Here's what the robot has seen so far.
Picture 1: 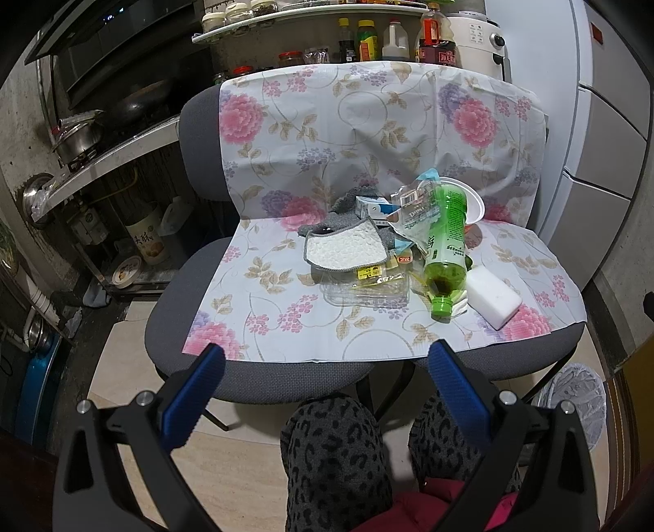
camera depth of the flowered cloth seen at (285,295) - 16.0 in
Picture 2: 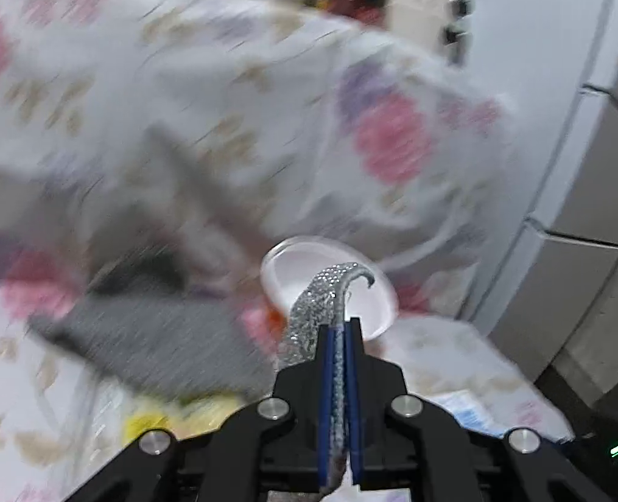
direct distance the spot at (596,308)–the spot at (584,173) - 25.8 in
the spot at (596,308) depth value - 35.0 in
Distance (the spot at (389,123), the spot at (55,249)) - 15.6 in
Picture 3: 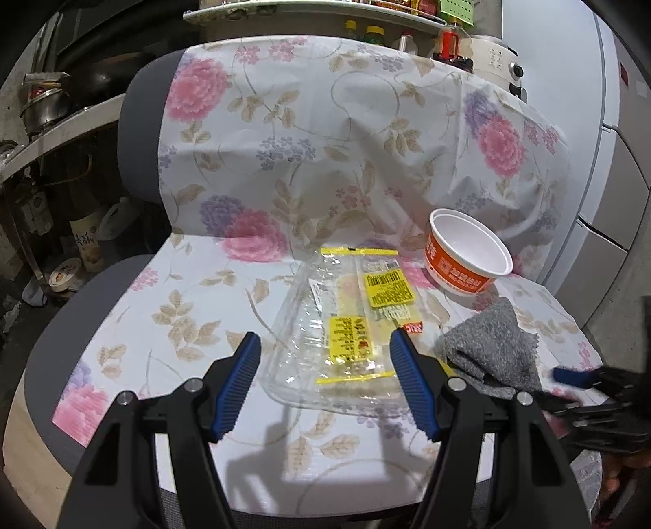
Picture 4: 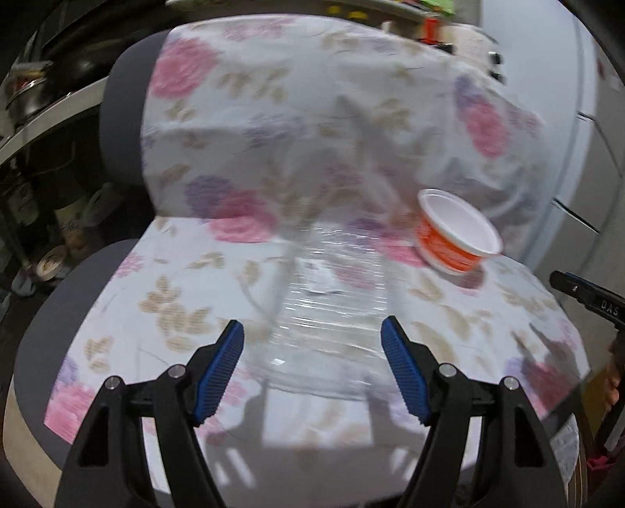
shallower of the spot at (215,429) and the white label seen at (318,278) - the spot at (215,429)
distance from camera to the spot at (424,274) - 11.9 in
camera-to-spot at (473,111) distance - 10.7 in
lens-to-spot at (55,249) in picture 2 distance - 12.7 in
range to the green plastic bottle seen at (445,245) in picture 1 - 12.8 in
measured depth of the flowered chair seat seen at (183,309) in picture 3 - 10.3 in
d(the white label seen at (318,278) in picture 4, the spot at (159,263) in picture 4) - 8.2 in
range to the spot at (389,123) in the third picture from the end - 16.4 in
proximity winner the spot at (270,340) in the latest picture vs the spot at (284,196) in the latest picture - the spot at (270,340) in the latest picture
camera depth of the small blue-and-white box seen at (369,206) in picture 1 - 16.9 in
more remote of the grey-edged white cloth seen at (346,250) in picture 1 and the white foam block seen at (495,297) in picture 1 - the grey-edged white cloth
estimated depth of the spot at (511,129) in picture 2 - 18.6 in
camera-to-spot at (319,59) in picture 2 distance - 14.3 in
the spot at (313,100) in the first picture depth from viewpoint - 15.6 in
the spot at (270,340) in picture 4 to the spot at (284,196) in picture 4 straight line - 7.9 in
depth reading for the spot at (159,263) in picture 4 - 10.8 in
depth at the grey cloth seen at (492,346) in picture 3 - 7.5 in
